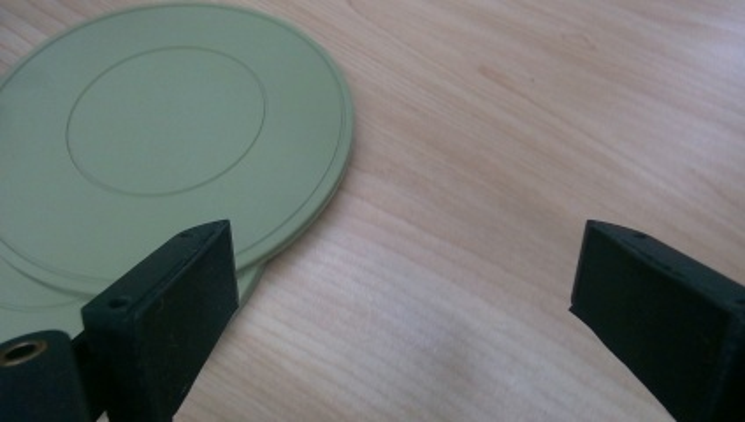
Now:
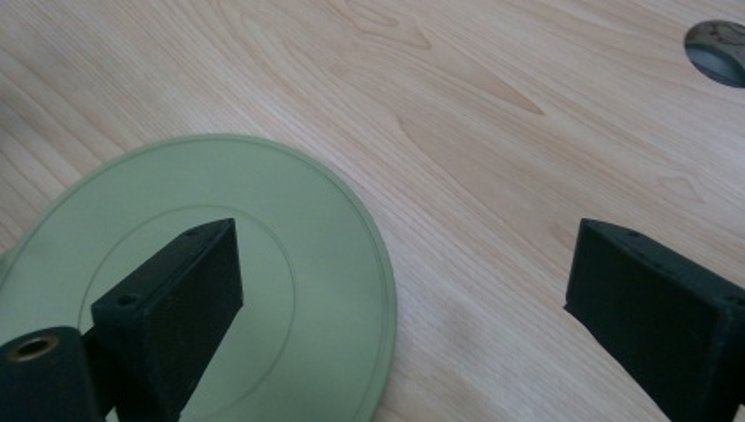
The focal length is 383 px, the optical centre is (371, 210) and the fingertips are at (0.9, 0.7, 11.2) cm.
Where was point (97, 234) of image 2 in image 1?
[82, 69]
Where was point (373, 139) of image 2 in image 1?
[326, 13]
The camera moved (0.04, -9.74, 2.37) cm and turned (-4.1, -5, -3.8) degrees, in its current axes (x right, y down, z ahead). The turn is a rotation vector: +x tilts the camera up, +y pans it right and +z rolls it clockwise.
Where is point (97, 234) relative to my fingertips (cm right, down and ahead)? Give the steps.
Same point in image 1: (82, 69)
Lens distortion: small
Corrected for the turn = (82, 69) rotated by (4.1, 5, 3.8) degrees = (134, 29)
Disparity in y = 29 - 234 = -205 px
Pixels from centre = 29 - 210 = -181 px
Depth = (focal length × move down - pixels from centre × move ahead) / disparity = (383 × (-9.74) - (-181) × 2.37) / (-205) = (-3730.42 - (-428.97)) / (-205) = -3301.45 / (-205) = 16.1 cm
Right of the camera ≈ -11.7 cm
Down from the camera ≈ 1.0 cm
From the fingertips = (right, down, depth) - fingertips = (-11.7, 1.0, 16.1) - (0.9, 0.7, 11.2) = (-12.6, 0.3, 4.9) cm
Between the fingers? no
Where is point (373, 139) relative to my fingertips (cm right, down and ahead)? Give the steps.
Same point in image 1: (326, 13)
Lens distortion: small
Corrected for the turn = (326, 13) rotated by (4.1, 5, 3.8) degrees = (373, -23)
Disparity in y = -23 - 139 = -162 px
Pixels from centre = -23 - 210 = -233 px
Depth = (focal length × move down - pixels from centre × move ahead) / disparity = (383 × (-9.74) - (-233) × 2.37) / (-162) = (-3730.42 - (-552.21)) / (-162) = -3178.21 / (-162) = 19.6 cm
Right of the camera = (x - centre x) × depth / focal length = (373 - 371) × 19.6 / 383 = 0.1 cm
Down from the camera = (y - centre y) × depth / focal length = (139 - 210) × 19.6 / 383 = -3.6 cm
From the fingertips = (right, down, depth) - fingertips = (0.1, -3.6, 19.6) - (0.9, 0.7, 11.2) = (-0.8, -4.3, 8.4) cm
Between the fingers? no
